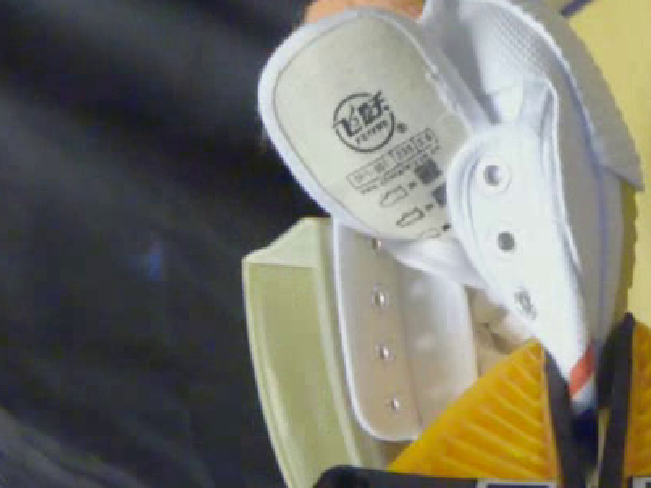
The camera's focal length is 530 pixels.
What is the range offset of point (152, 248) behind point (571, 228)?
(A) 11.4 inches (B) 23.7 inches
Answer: B
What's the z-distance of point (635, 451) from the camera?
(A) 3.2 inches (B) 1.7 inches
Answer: A
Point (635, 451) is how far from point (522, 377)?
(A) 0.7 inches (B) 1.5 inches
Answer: B
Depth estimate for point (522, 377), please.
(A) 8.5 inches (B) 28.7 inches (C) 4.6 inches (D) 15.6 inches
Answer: C
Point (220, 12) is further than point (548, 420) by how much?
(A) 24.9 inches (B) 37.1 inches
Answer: A
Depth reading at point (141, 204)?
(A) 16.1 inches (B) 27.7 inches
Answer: B
